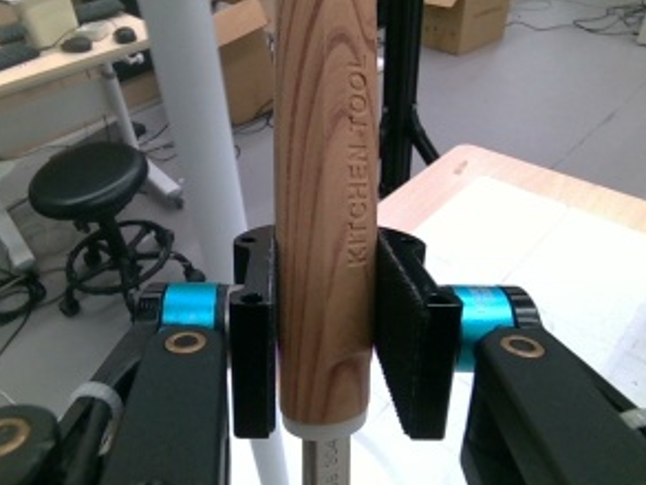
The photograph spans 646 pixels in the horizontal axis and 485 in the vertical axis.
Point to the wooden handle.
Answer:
(325,188)

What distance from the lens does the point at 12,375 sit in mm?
1237

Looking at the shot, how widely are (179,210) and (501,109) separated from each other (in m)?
1.569

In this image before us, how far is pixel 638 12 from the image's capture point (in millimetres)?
3235

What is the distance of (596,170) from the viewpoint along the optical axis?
1.903 m

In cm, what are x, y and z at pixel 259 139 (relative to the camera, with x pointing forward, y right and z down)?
(220.6, -30.0, -47.6)

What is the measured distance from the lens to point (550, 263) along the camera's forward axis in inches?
23.37

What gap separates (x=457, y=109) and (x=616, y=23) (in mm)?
1566

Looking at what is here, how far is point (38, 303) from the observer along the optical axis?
143.2 cm

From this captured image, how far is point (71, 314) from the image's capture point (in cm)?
138.3

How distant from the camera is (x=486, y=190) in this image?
713mm

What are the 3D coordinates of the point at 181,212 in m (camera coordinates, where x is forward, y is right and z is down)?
(1.788, -0.541, -0.114)

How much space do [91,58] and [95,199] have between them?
0.481 metres

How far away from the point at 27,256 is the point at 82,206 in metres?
0.539

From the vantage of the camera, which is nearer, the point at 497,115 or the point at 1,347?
the point at 1,347

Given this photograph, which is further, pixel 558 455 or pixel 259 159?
pixel 259 159

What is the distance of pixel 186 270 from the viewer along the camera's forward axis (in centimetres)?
146.7
